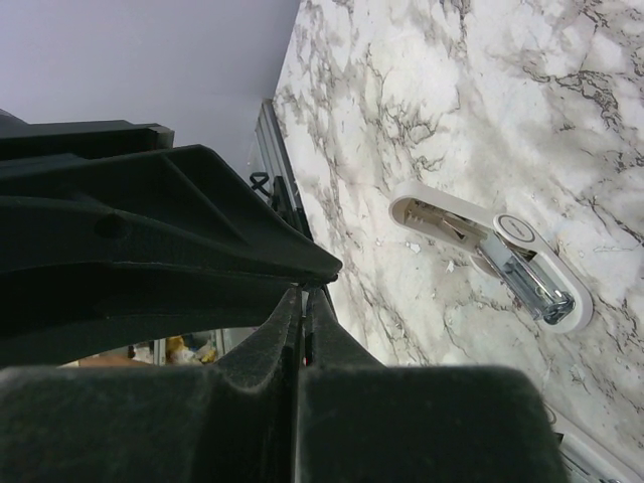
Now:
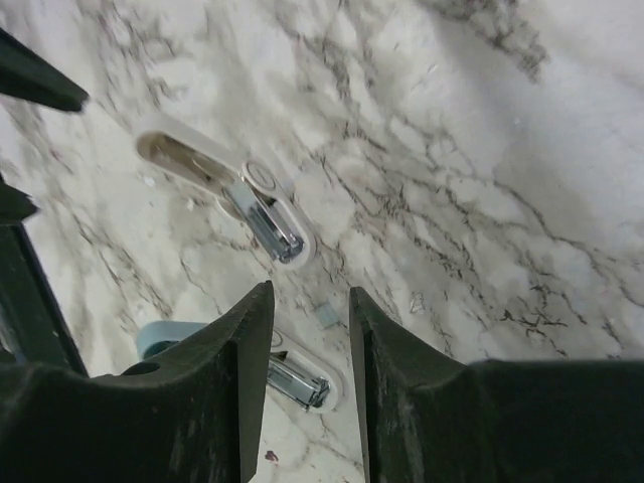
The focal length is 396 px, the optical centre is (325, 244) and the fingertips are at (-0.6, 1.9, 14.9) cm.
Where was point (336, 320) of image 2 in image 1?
[633, 403]
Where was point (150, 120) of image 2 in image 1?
[403, 188]
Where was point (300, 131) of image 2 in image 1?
[560, 175]
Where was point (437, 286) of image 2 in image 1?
out of view
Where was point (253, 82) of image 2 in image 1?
[504, 137]
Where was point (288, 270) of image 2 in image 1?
[558, 333]
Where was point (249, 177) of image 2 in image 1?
[501, 231]
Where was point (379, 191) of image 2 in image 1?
out of view
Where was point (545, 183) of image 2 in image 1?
out of view
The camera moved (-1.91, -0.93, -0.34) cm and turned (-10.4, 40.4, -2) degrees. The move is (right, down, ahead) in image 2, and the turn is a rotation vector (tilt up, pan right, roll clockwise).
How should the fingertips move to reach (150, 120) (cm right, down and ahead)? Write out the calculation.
Match in image 1: (403, 188)
Lens distortion: small
With the camera's turn undone = (403, 188) rotated by (10.4, -40.4, 2) degrees = (103, 94)
Parallax in x = 103 − 150 = -47 px
Pixels from centre = 103 − 325 = -222 px
Depth = (focal length × move right − pixels from centre × move ahead) ÷ parallax = (396 × (-1.91) − (-222) × (-0.34)) ÷ (-47) = (-756.36 − 75.48) ÷ (-47) = -831.84 ÷ (-47) = 17.7 cm
Right of the camera = (x − centre x) × depth ÷ focal length = (150 − 325) × 17.7 ÷ 396 = -7.8 cm
Down from the camera = (y − centre y) × depth ÷ focal length = (120 − 244) × 17.7 ÷ 396 = -5.5 cm
From the fingertips = (right, down, depth) − fingertips = (-7.8, -5.5, 17.7) − (-0.6, 1.9, 14.9) = (-7.2, -7.4, 2.8) cm
Between the fingers? no
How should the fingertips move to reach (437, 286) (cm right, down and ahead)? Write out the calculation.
Match in image 1: out of view, so can't triangulate
Estimated depth ≈ 19.9 cm
Right of the camera = (x − centre x) × depth ÷ focal length = (437 − 325) × 19.9 ÷ 396 = 5.6 cm
Down from the camera = (y − centre y) × depth ÷ focal length = (286 − 244) × 19.9 ÷ 396 = 2.1 cm
From the fingertips = (right, down, depth) − fingertips = (5.6, 2.1, 19.9) − (-0.6, 1.9, 14.9) = (6.2, 0.2, 5.0) cm
Between the fingers? no
